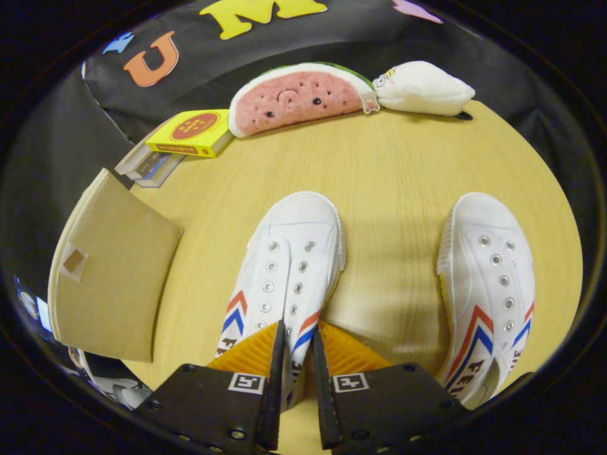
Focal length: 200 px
Query: What's the spatial distance between the point at (247, 137) and the yellow box at (193, 132)?
Result: 15.3 centimetres.
Query: What's the spatial distance between the watermelon plush at (298, 98) and the wooden table at (392, 164)?
Result: 21.9 centimetres.
Query: What's the spatial distance between the point at (285, 80) and the point at (296, 359)?
Result: 43.7 centimetres.
Query: What's the spatial distance between the point at (408, 330) and the point at (446, 354)?
Result: 4.8 centimetres.
Query: What's the spatial distance between the point at (263, 246) and the point at (275, 167)?
Result: 18.0 centimetres.
Query: between the point at (408, 330) and the yellow box at (193, 132) which is further from camera
Result: The yellow box at (193, 132).
Query: What depth would a depth sensor at the camera report for the watermelon plush at (298, 98)?
Result: 29.2 centimetres.
